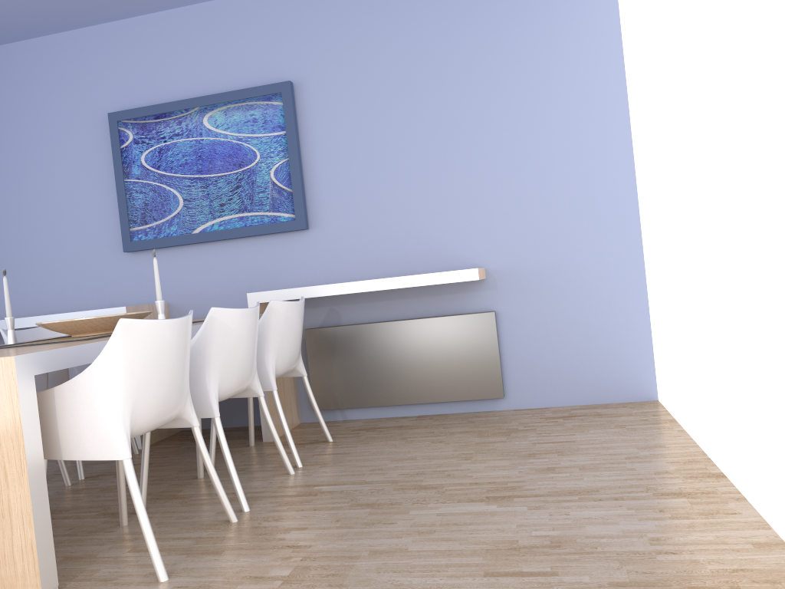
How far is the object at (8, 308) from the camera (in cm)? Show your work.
Edges: (4, 268), (12, 344)
Real size ≈ 34.5 cm
Size in pixels = sqrt((12 - 4)^2 + (344 - 268)^2) = 76 px
Focal length ≈ 680 px
Depth = focal length * real size / size in pixels = 680 * 34.5 / 76 = 308.7 cm
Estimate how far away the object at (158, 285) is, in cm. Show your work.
Edges: (155, 249), (161, 319)
Real size ≈ 30.3 cm
Size in pixels = sqrt((161 - 155)^2 + (319 - 249)^2) = 70 px
Depth = focal length * real size / size in pixels = 680 * 30.3 / 70 = 294.3 cm
